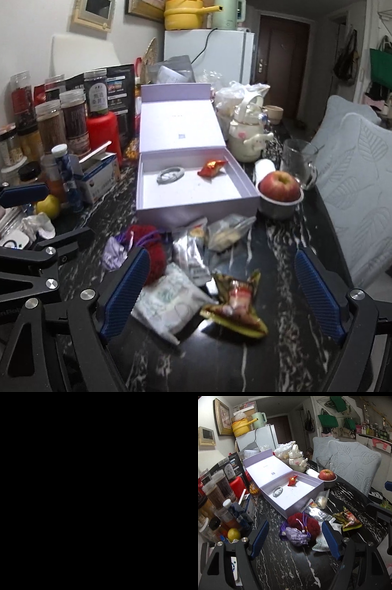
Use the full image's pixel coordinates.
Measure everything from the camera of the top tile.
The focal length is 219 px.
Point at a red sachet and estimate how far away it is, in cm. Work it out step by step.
Position in the image: (211, 167)
Endpoints: (203, 177), (220, 160)
Apparent span = sqrt((220 - 203)^2 + (177 - 160)^2) = 24 px
Physical span ≈ 6.0 cm
Depth = focal length * physical span / apparent span = 219 * 6.0 / 24 = 54.8 cm
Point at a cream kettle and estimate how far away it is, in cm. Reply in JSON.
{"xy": [248, 131], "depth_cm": 55.4}
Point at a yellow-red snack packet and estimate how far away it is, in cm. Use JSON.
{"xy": [237, 305], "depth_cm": 22.0}
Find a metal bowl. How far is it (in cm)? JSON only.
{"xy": [278, 210], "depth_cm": 39.6}
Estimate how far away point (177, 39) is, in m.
0.997
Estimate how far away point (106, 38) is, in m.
0.623
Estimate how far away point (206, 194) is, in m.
0.475
